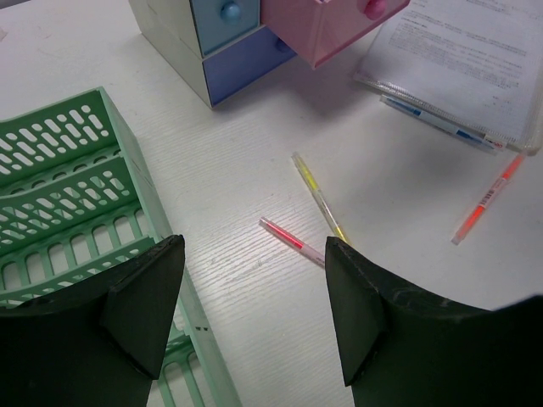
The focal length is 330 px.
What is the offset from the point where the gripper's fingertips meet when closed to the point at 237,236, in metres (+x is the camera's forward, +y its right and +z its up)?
(0.205, -0.023, -0.014)

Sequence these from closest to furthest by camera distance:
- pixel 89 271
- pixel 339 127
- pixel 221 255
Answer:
pixel 89 271
pixel 221 255
pixel 339 127

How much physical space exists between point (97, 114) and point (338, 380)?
1.154ft

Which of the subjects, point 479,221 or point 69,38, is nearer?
point 479,221

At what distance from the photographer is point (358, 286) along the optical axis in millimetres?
93

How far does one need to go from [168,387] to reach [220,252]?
0.13 m

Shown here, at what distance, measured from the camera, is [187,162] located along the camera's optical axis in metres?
0.39

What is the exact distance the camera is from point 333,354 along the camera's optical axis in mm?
313

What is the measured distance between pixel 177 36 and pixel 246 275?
26.1 cm

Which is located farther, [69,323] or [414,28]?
[414,28]

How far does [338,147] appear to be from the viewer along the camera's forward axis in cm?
39.5

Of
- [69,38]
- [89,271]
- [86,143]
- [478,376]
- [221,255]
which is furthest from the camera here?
[69,38]

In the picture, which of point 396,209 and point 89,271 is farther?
point 396,209

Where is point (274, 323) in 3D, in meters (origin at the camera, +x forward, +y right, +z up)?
(0.323, 0.009, -0.113)

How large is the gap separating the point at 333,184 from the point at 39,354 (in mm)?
345

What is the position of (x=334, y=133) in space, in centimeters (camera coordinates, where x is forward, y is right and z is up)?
(40.3, 8.4, 8.9)

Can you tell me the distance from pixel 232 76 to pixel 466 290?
345 mm

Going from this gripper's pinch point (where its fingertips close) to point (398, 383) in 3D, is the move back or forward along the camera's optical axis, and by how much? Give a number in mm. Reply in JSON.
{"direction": "back", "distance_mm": 80}

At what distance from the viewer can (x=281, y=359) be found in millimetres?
311

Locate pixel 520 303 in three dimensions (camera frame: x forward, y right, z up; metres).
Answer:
(0.039, 0.030, -0.011)

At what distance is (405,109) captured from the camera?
1.363ft

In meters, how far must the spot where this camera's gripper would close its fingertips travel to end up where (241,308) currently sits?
0.20

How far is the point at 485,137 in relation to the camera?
15.75 inches

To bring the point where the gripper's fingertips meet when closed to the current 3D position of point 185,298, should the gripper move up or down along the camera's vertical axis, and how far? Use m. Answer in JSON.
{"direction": "down", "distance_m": 0.056}

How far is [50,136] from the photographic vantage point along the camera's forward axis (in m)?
0.37

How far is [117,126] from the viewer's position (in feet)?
0.99

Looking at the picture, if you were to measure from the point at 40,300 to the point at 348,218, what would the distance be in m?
0.32
